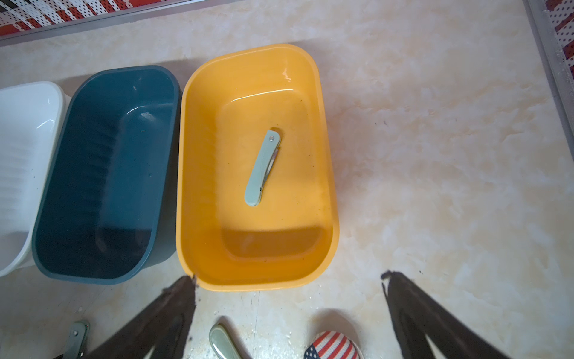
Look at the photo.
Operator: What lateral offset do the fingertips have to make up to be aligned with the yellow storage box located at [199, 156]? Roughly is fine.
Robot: left by 115 mm
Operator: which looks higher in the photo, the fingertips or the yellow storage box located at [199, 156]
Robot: the yellow storage box located at [199, 156]
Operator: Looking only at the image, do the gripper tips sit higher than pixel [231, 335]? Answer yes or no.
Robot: yes
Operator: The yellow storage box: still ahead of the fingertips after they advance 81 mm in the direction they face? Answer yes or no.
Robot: yes
